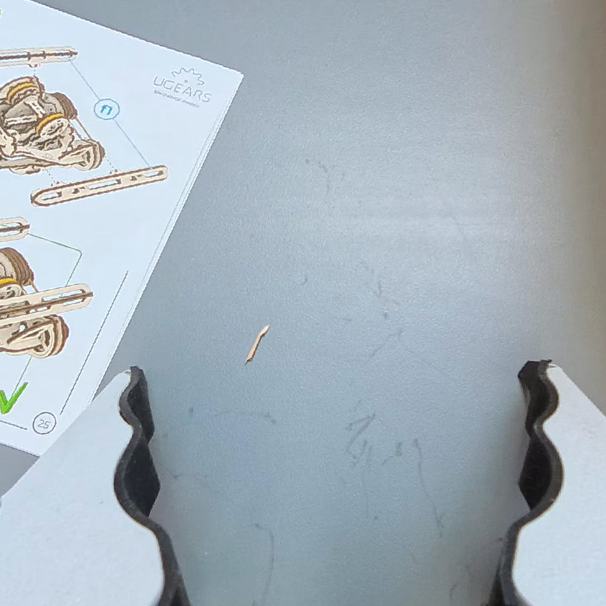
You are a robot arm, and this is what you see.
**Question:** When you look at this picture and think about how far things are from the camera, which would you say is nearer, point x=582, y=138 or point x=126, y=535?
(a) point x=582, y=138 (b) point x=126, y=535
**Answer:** b

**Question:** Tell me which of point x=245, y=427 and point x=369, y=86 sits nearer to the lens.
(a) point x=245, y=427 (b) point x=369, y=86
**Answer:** a

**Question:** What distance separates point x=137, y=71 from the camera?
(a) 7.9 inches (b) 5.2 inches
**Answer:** a

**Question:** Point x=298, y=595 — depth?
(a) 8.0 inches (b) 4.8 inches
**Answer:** b

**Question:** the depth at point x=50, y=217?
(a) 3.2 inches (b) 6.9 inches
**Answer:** b

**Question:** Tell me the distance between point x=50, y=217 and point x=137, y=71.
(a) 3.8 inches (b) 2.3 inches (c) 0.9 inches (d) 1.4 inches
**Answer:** b

